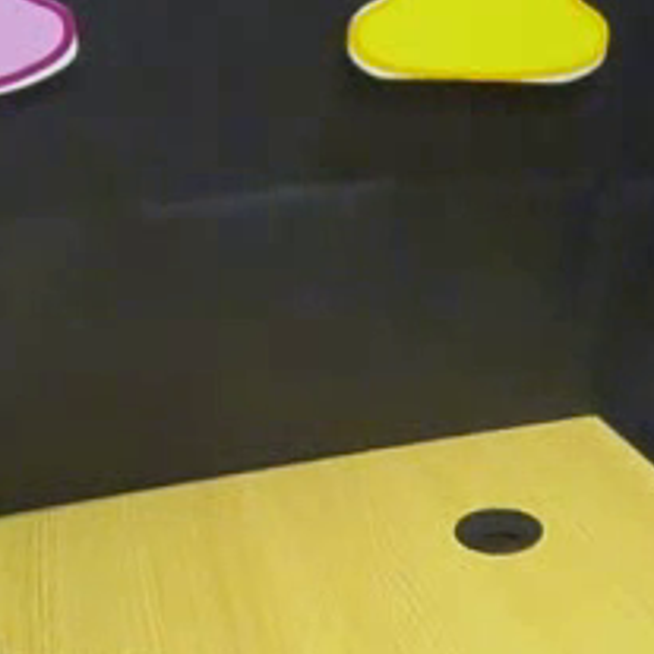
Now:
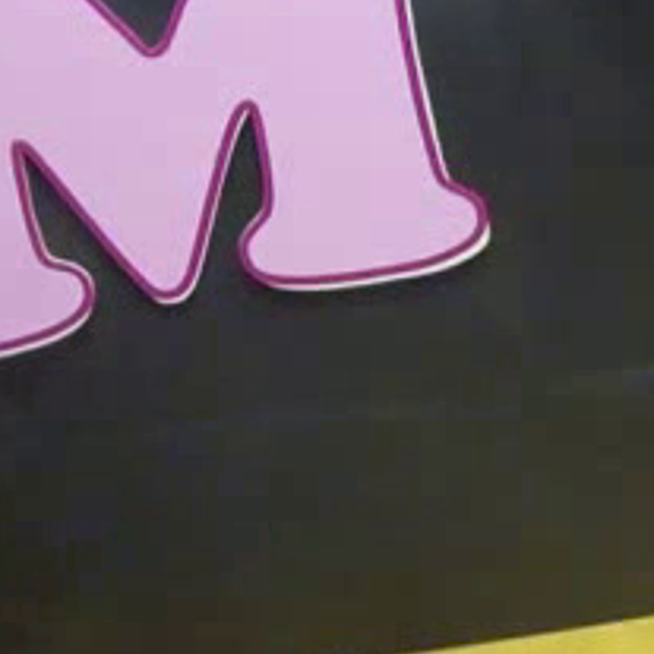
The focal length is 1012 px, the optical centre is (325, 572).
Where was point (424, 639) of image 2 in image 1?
[28, 512]
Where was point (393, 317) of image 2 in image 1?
out of view
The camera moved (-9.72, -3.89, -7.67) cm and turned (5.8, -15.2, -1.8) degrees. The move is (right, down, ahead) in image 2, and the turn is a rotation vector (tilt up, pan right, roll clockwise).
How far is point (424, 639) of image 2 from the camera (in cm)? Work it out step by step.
In image 1: (28, 512)
Lens distortion: too large to triangulate
Depth ≈ 78.4 cm
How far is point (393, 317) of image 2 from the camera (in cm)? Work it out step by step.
In image 1: out of view, so can't triangulate
Depth ≈ 63.8 cm
